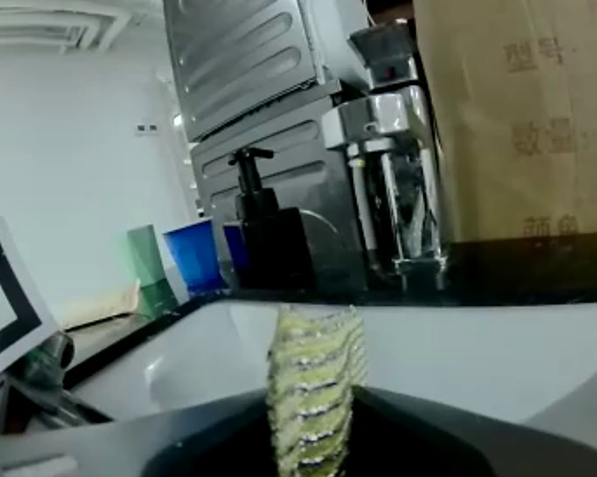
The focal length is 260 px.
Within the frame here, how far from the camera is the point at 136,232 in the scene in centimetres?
38.0

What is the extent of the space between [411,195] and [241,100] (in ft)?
1.91

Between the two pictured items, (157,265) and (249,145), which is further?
(249,145)

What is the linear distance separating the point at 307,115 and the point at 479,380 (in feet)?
1.84

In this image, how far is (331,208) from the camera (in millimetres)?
583

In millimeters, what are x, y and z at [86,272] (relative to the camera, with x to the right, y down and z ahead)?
(-1486, 215, 1589)

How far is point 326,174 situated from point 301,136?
0.10m

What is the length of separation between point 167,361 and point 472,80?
1.249ft

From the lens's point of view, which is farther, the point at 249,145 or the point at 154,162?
the point at 154,162

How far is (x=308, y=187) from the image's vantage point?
59.8 centimetres

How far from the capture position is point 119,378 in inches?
7.35

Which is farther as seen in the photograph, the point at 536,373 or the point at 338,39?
the point at 338,39

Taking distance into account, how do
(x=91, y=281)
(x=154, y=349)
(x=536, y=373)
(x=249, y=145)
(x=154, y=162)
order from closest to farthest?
(x=536, y=373)
(x=154, y=349)
(x=249, y=145)
(x=91, y=281)
(x=154, y=162)

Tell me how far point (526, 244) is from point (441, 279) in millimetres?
104

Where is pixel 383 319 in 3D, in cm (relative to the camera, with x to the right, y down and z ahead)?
(6.3, 6.0, 18.2)

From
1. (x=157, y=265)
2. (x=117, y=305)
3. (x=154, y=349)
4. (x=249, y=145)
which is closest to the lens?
(x=154, y=349)

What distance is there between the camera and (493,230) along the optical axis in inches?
8.63

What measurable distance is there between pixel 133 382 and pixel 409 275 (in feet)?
0.83

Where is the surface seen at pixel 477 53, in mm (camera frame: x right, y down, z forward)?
(151, -166, 172)

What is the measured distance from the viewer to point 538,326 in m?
0.12

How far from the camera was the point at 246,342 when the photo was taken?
0.922 ft

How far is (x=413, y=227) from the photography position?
20.5cm

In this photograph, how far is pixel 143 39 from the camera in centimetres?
194.6
